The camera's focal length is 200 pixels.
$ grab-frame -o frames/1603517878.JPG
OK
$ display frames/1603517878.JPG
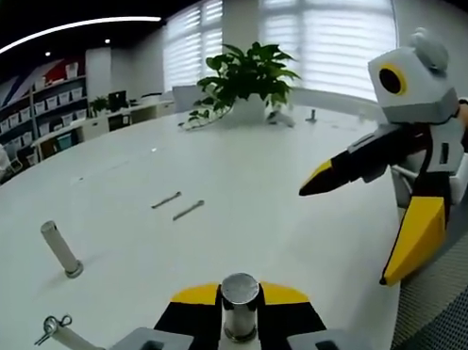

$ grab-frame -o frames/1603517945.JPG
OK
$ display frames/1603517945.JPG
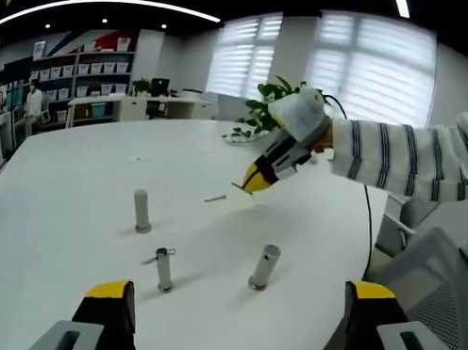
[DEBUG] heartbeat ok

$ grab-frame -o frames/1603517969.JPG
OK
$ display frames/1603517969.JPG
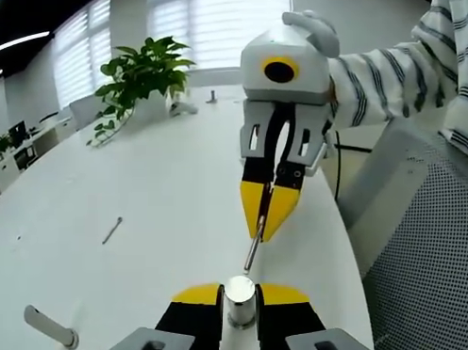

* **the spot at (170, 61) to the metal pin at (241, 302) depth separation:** 20.8 in
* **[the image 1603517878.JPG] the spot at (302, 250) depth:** 7.5 in
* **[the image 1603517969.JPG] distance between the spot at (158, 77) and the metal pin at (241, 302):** 30.7 in
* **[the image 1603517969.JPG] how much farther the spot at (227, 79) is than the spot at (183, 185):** 71.5 in
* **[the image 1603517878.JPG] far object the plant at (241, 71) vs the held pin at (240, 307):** the plant
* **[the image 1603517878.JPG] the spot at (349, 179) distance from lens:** 7.0 in
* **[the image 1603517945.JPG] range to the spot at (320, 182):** 26.1 in
